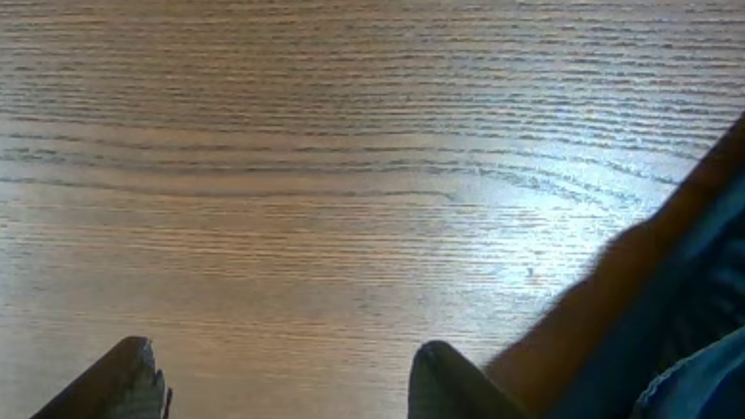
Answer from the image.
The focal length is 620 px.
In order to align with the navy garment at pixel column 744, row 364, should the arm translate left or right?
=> Right
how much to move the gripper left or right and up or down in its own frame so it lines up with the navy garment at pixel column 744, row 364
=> 6.0 in right and 3.2 in down
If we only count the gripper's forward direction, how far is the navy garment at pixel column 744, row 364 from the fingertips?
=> About 3.3 in
